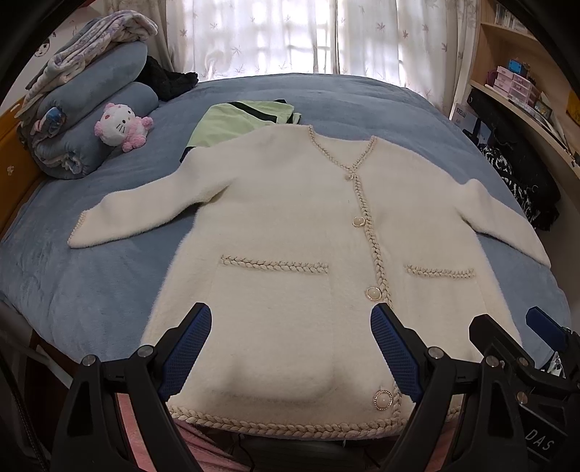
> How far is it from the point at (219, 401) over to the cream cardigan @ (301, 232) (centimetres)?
25.4 cm.
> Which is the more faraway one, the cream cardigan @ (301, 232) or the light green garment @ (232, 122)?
The light green garment.
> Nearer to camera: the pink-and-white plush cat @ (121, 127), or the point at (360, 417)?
The point at (360, 417).
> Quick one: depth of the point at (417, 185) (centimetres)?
42.4 cm.
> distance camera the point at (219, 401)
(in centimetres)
18.5 cm.
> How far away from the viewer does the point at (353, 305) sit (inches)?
10.0 in.
